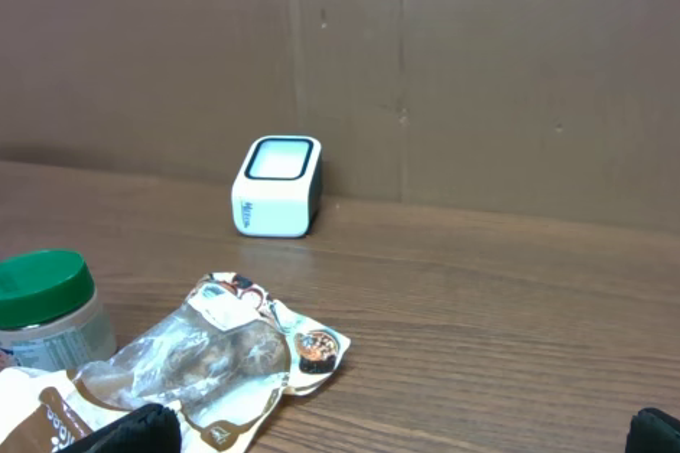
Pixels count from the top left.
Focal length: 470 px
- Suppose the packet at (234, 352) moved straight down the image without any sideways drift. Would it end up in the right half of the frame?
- No
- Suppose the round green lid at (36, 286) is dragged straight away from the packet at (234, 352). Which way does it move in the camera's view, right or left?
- Left
